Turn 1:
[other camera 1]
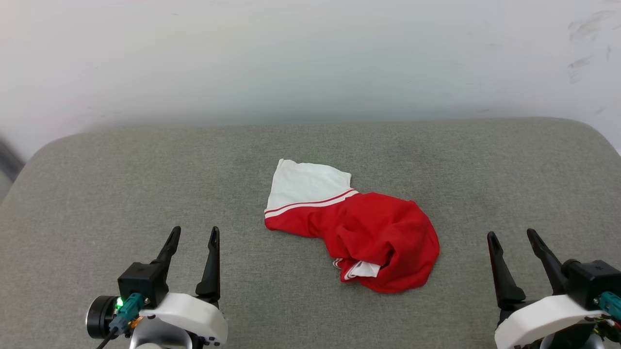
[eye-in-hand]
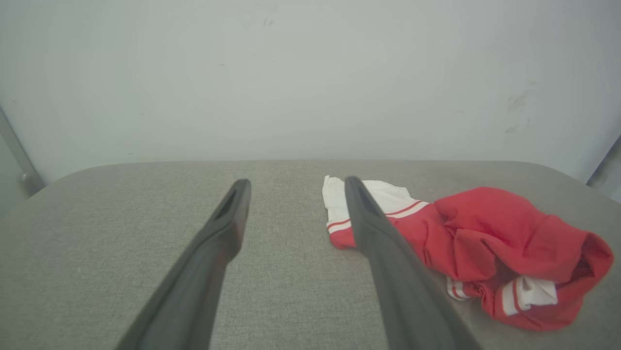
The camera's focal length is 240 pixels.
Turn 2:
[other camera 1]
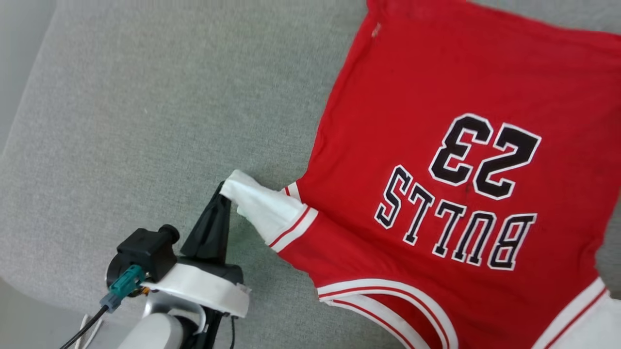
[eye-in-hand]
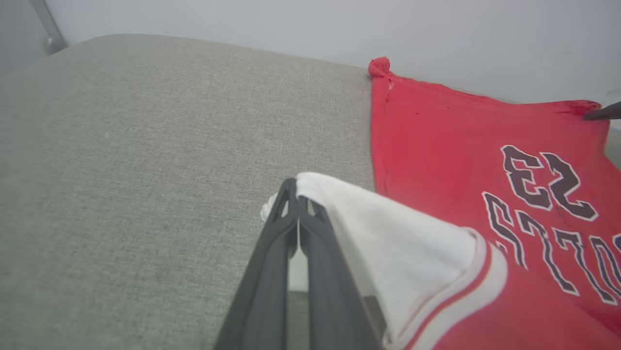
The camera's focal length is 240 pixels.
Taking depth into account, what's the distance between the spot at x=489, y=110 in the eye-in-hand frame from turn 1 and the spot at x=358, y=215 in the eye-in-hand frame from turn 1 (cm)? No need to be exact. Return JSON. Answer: {"estimate_cm": 81}
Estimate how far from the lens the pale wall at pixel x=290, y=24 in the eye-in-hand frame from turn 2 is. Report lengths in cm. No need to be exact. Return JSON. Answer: {"estimate_cm": 50}
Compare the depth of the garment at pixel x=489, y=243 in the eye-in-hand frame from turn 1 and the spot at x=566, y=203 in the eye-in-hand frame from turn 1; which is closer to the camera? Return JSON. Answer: {"estimate": "garment at pixel x=489, y=243 in the eye-in-hand frame from turn 1"}
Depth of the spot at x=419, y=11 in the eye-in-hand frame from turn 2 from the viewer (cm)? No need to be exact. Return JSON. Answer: {"estimate_cm": 47}
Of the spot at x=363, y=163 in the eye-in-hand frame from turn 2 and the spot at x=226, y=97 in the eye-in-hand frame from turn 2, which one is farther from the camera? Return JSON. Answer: {"estimate": "spot at x=226, y=97 in the eye-in-hand frame from turn 2"}
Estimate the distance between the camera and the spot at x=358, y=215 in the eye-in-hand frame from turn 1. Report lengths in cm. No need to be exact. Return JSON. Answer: {"estimate_cm": 8}
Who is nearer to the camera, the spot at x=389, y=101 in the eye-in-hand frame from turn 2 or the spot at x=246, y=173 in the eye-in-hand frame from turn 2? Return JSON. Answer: {"estimate": "spot at x=246, y=173 in the eye-in-hand frame from turn 2"}
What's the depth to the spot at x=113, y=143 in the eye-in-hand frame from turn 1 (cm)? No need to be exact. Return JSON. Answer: {"estimate_cm": 60}
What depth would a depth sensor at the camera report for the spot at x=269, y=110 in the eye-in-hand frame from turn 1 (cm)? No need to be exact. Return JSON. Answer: {"estimate_cm": 61}
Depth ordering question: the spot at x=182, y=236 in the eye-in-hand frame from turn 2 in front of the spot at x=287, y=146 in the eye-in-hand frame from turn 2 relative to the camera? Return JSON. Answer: {"estimate": true}
